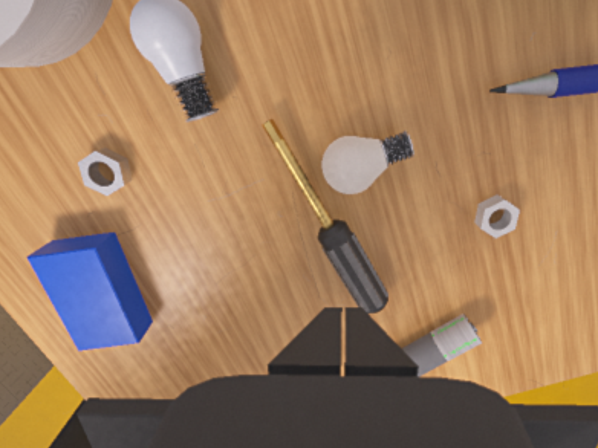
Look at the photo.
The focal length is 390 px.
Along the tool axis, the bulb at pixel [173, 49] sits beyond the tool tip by 6.0 cm.
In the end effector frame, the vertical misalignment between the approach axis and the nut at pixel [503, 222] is 0.4 cm up.
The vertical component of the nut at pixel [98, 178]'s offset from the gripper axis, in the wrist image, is 3.2 cm up.
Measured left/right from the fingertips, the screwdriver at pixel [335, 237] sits 0.5 cm left.
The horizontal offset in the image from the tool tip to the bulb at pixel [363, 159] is 0.9 cm right.
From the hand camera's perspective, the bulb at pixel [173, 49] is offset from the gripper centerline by 8.9 cm up.
